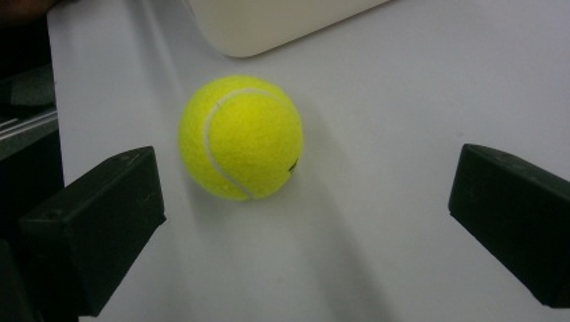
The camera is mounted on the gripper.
The camera depth at the spot at pixel (241, 114) is 13.1 centimeters.
The spot at pixel (88, 71) appears at a camera distance of 25.1 centimeters.
The picture puts the spot at pixel (422, 91) at a depth of 20.9 centimeters.
The camera sees the spot at pixel (124, 90) at a depth of 23.6 centimeters.
